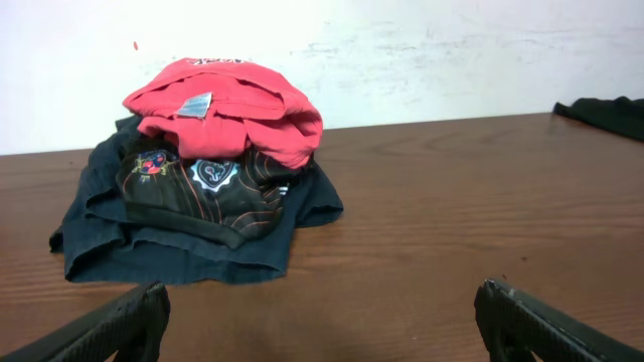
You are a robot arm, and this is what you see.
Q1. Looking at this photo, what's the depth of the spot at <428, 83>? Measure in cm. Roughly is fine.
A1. 60 centimeters

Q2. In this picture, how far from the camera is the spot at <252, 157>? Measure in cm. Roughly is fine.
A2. 35 centimeters

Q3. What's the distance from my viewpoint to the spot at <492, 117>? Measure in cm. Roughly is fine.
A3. 65 centimeters

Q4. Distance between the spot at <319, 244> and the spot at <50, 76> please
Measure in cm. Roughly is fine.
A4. 52 centimeters

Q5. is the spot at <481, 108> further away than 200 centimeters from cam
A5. nope

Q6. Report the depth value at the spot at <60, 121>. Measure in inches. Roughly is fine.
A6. 22 inches

